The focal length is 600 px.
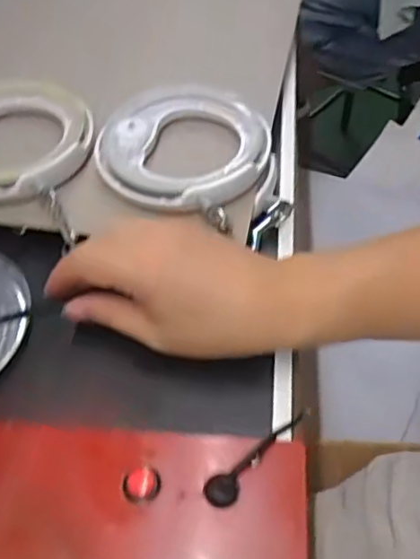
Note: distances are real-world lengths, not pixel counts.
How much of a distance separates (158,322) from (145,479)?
0.089 meters

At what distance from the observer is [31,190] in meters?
0.441

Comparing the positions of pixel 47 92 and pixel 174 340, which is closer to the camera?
pixel 174 340

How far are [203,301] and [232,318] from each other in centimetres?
2.0

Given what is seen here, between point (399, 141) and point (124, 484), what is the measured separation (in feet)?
2.667

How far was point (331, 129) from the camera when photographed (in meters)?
1.503

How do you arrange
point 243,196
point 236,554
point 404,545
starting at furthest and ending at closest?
point 404,545 → point 243,196 → point 236,554

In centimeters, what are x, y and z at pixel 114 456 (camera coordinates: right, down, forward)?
(-4.9, 9.0, 31.2)

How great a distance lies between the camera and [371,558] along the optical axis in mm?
489

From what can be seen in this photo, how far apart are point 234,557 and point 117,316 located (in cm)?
15.7

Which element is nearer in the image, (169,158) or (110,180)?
(110,180)

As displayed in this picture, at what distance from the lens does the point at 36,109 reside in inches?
20.31

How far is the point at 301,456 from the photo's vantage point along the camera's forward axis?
0.311 meters

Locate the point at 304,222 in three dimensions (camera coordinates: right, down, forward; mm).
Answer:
(150, -90, 953)

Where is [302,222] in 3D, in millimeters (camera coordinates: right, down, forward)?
(147, -90, 953)

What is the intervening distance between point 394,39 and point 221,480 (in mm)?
909

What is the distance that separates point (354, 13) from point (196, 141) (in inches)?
23.79

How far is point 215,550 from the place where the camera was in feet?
0.936

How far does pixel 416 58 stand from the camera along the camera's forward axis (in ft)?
3.470

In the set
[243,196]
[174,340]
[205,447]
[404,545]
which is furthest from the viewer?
[404,545]

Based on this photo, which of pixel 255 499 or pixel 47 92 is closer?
pixel 255 499

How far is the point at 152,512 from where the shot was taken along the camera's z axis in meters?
0.293

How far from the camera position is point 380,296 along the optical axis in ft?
1.180
